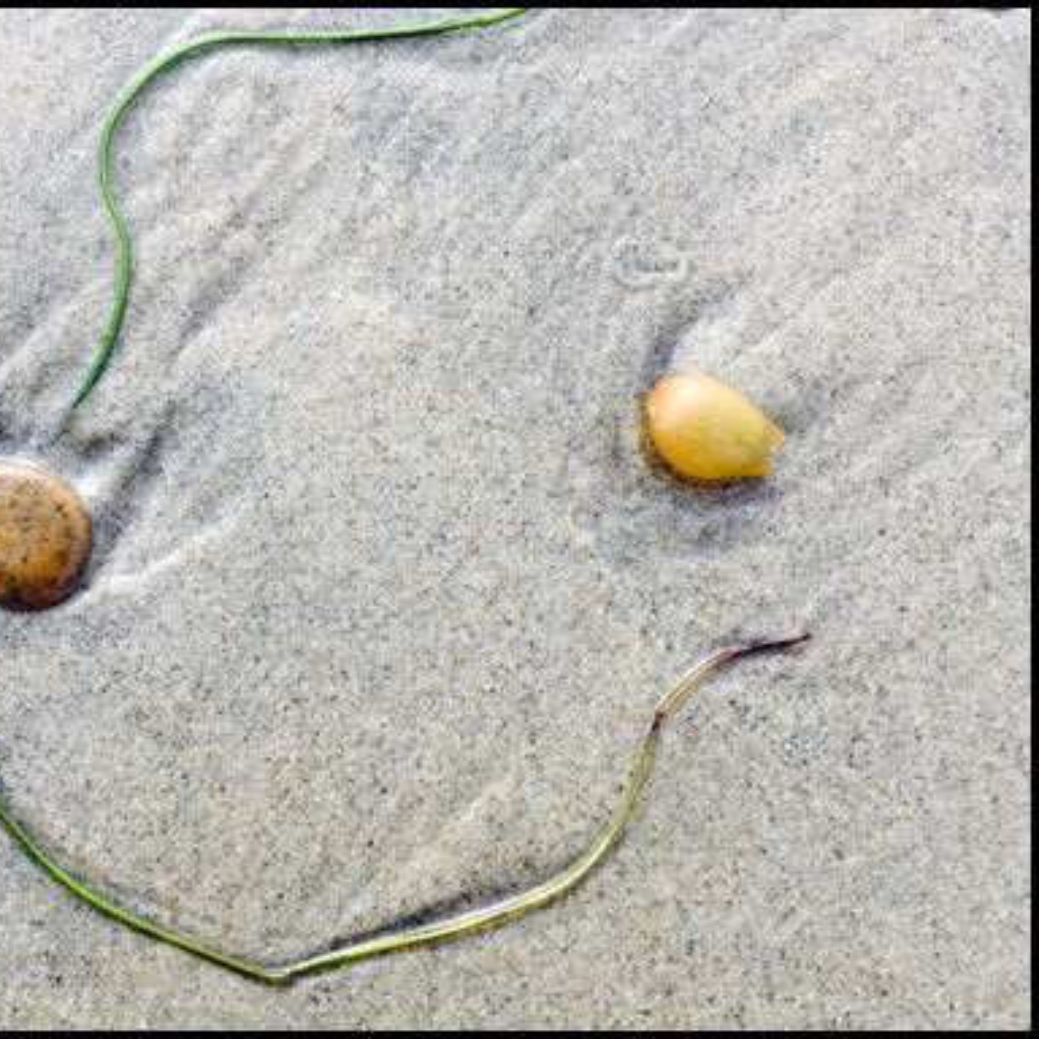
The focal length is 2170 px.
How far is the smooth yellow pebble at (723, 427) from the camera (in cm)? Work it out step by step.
Endpoints: (647, 430), (782, 431)
True size ≈ 3.1 cm
Apparent size = sqrt((782 - 647)^2 + (431 - 430)^2) = 135 px
Depth = focal length * true size / apparent size = 2170 * 3.1 / 135 = 49.8 cm
